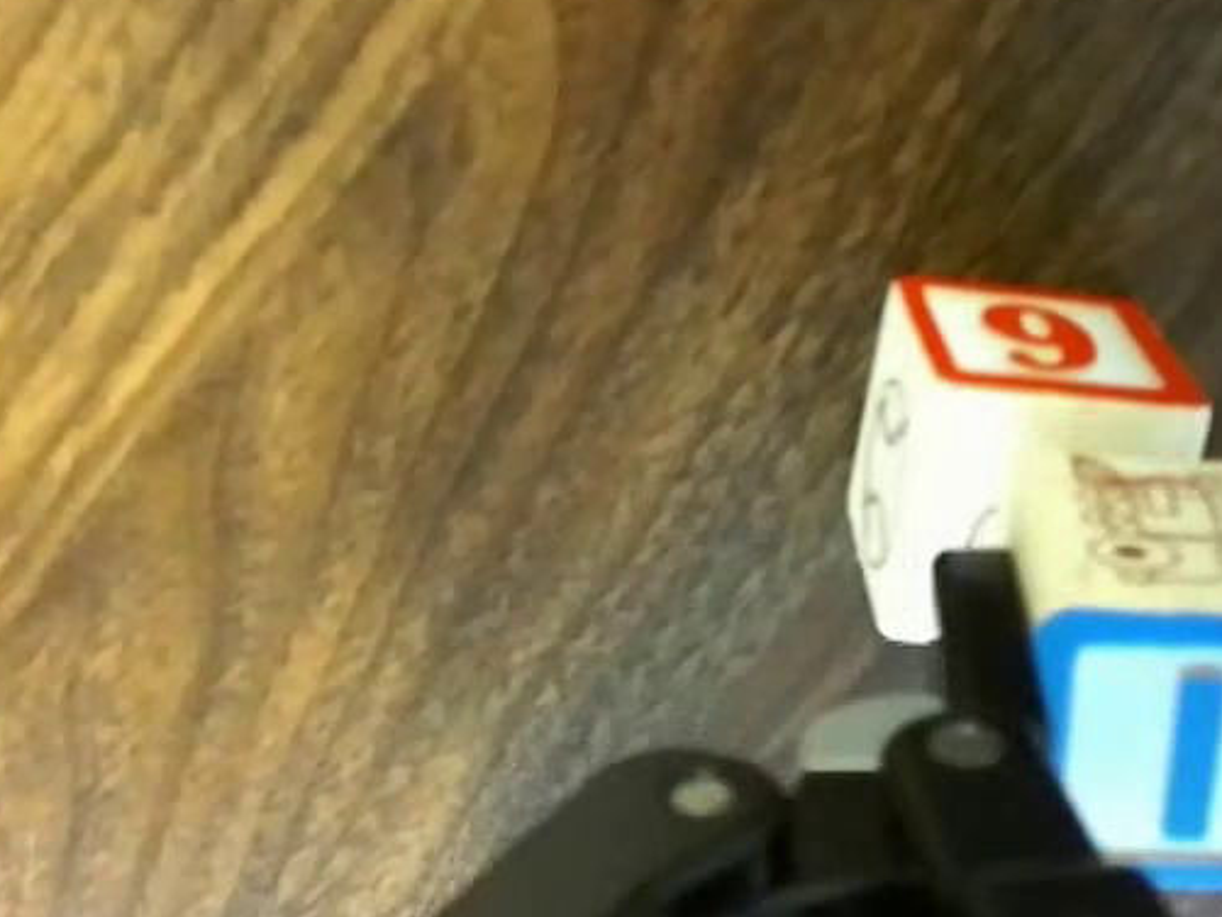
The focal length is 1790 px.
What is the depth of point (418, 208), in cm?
19.2
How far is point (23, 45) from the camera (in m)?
0.178
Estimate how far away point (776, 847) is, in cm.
12.0
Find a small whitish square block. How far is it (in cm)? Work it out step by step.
Pixel: (1013, 364)
Endpoints: (849, 504), (1135, 308)
Apparent span = √((1135 − 849)² + (504 − 308)²) = 347 px
Actual span ≈ 3.9 cm
Depth = focal length × actual span / apparent span = 1790 × 3.9 / 347 = 20.1 cm
